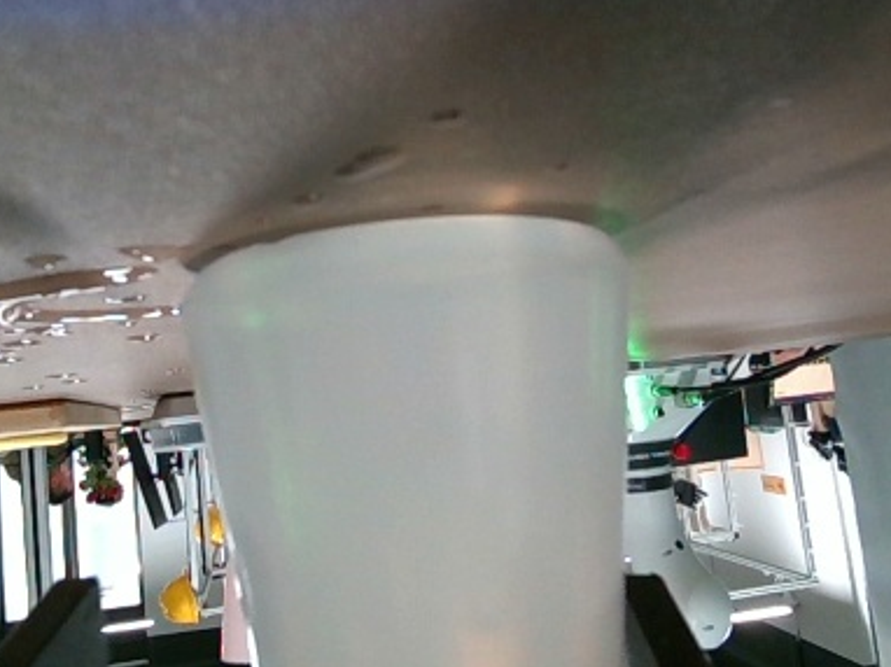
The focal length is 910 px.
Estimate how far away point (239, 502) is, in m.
0.125
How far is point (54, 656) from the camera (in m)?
0.129
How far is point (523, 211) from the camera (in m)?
0.118
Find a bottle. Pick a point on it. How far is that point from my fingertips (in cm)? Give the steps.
Where the fingertips would meet: at (361, 588), depth ~ 16.4 cm
Bottle: at (411, 514), depth ~ 11.1 cm
Ahead = object depth - fingertip depth = 11.1 - 16.4 = -5.3 cm
Right of the fingertips ~ 1.0 cm
Down from the fingertips ~ -2.8 cm
Straight-line distance = sqrt(ahead**2 + right**2 + down**2) = sqrt((-5.3)**2 + 1.0**2 + (-2.8)**2) = 6.1 cm
